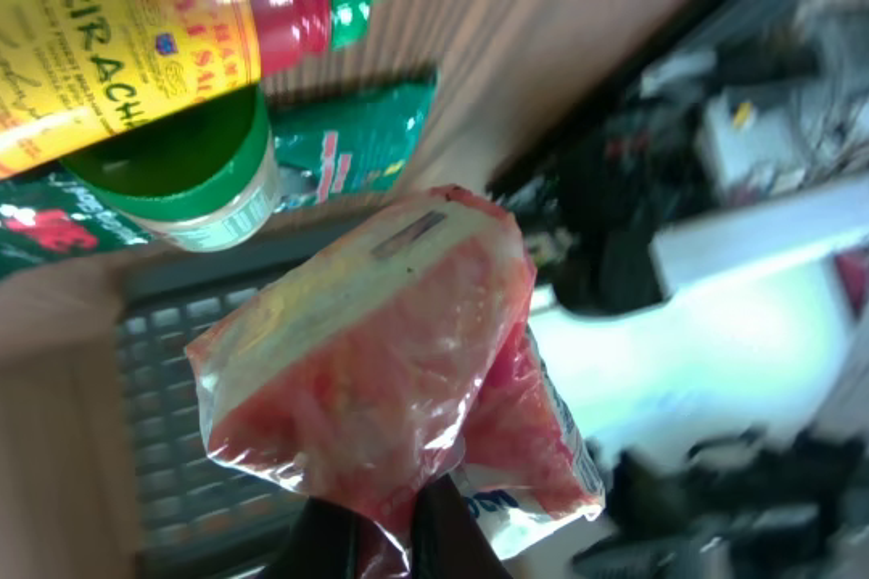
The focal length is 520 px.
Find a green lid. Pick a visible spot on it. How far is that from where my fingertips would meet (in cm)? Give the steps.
Where the fingertips would meet: at (386, 479), depth ≈ 9.5 cm
Green lid: at (172, 168), depth ≈ 15.5 cm
Ahead = object depth - fingertip depth = 15.5 - 9.5 = 6.0 cm
Right of the fingertips ≈ -6.4 cm
Down from the fingertips ≈ -7.0 cm
Straight-line distance = sqrt(ahead^2 + right^2 + down^2) = sqrt(6.0^2 + (-6.4)^2 + (-7.0)^2) = 11.2 cm
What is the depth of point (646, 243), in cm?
38.3
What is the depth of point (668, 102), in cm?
35.1
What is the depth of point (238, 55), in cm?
13.1
